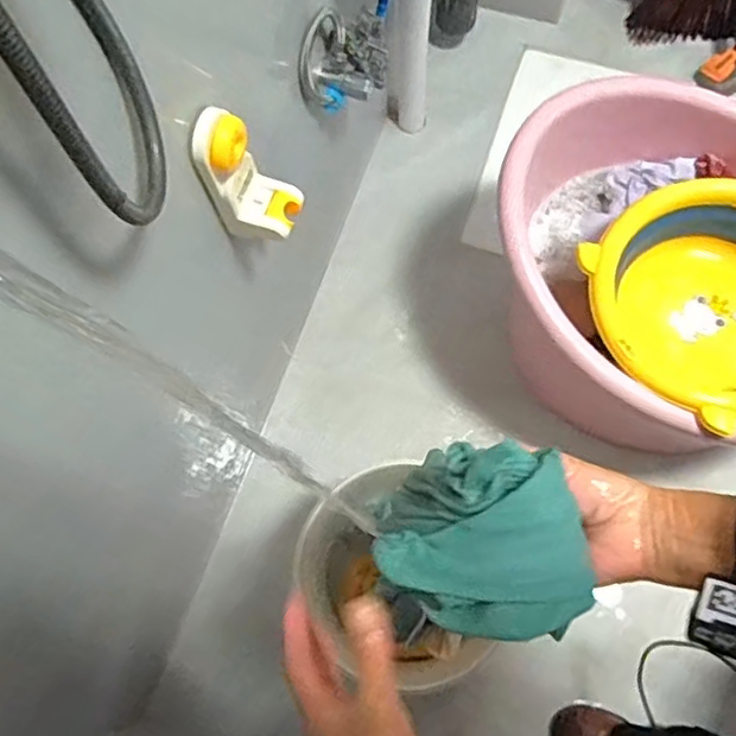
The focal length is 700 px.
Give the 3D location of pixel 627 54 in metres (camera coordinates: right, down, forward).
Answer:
(0.484, -0.586, 1.302)

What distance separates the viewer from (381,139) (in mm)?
1236

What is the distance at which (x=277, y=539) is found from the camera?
3.641 feet

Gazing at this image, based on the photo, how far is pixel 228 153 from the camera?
25.13 inches

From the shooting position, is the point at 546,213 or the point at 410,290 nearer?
the point at 546,213

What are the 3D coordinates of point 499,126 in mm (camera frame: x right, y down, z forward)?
(238, -438, 1267)

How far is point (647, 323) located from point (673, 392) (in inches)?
4.23

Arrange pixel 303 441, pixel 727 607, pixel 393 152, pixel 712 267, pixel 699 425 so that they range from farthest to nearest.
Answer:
pixel 393 152, pixel 303 441, pixel 712 267, pixel 699 425, pixel 727 607

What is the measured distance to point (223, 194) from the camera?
2.210 feet

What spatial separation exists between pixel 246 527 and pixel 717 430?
0.689 m

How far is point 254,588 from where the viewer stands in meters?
1.083

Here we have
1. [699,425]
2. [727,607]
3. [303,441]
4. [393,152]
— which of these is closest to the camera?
[727,607]

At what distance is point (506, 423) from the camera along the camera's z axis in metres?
1.104

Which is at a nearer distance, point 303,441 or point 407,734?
point 407,734

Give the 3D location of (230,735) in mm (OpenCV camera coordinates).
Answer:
(-192, 514, 977)

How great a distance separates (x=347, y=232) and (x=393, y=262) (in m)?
0.095

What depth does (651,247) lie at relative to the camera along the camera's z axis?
890mm

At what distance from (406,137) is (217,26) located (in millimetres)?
410

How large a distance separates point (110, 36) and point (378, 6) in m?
0.499

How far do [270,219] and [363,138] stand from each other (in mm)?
578

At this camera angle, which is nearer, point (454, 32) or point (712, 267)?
point (712, 267)

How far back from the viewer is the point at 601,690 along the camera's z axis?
96.5 cm

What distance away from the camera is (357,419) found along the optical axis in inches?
43.74
